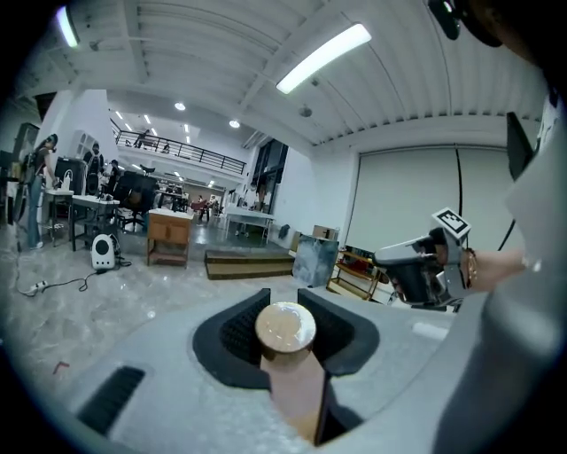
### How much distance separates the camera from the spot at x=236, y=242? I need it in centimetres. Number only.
277

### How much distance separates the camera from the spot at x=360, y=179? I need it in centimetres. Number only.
227

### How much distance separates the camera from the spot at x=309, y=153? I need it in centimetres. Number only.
299

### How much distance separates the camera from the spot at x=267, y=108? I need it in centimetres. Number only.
196

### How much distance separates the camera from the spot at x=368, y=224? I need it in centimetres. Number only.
205

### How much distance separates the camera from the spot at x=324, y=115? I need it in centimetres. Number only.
189

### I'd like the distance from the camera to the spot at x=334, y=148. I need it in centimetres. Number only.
250

